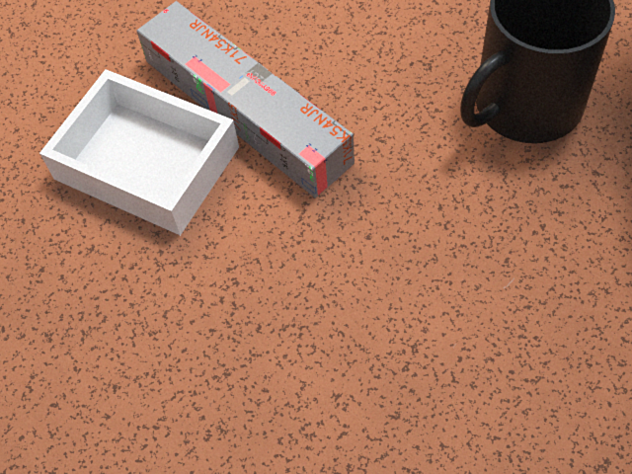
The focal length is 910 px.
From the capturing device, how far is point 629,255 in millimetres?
645

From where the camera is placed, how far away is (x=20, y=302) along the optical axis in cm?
65.3

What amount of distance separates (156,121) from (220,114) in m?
0.054

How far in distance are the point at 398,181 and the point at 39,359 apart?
0.948ft

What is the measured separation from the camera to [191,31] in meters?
0.720

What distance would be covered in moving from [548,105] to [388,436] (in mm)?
262

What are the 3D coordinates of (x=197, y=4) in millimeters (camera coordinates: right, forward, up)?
(-103, 788, 201)

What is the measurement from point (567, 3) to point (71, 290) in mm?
418

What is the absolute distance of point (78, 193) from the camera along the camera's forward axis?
0.697m

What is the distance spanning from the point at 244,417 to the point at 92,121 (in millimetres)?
268

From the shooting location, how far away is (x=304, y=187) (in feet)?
2.241

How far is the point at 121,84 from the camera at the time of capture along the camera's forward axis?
704mm

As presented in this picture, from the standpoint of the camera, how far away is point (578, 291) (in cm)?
63.3

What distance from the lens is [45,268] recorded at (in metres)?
0.666

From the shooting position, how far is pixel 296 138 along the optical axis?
2.174 feet

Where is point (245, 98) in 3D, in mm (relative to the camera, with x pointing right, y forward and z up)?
(-53, 684, 104)

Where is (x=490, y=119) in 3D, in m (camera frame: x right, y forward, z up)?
(0.130, 0.680, 0.087)
